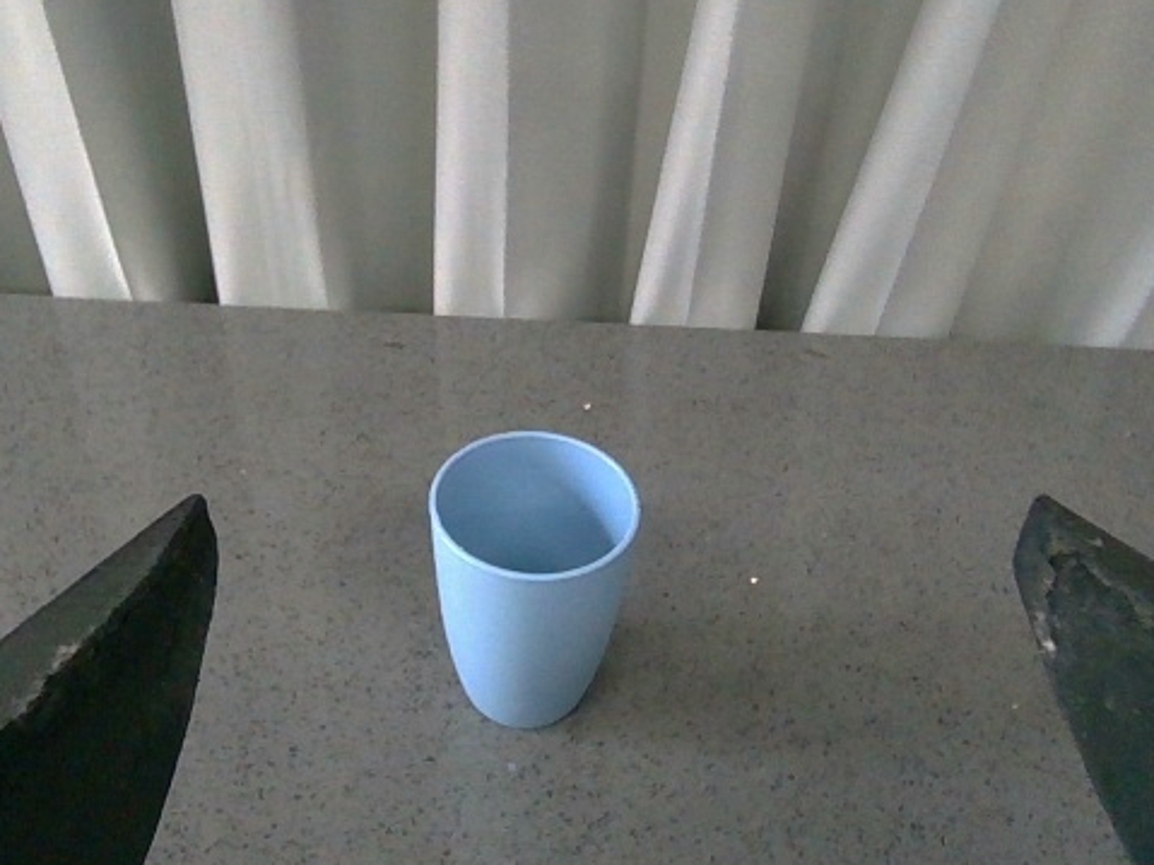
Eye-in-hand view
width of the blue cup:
6.9 cm
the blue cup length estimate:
12.0 cm
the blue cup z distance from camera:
32.8 cm
